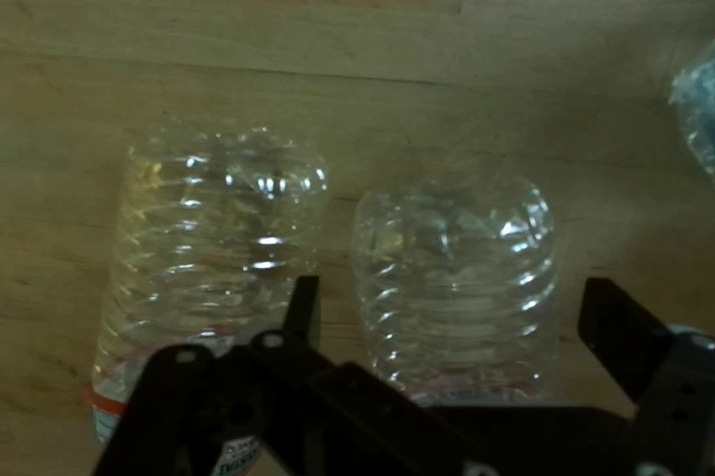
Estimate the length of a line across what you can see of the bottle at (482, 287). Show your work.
Physical size ≈ 8.1 cm
Endpoints: (358, 294), (554, 284)
Apparent size = √((554 - 358)² + (294 - 284)²) = 196 px
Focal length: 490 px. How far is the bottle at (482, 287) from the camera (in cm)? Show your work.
Distance = focal length × physical size / apparent size = 490 × 8.1 / 196 = 20.2 cm
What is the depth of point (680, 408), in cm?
8.7
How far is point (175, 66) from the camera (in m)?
0.181
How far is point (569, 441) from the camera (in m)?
0.087
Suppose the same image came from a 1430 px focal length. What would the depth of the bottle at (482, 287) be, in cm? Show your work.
Distance = focal length × physical size / apparent size = 1430 × 8.1 / 196 = 59.1 cm
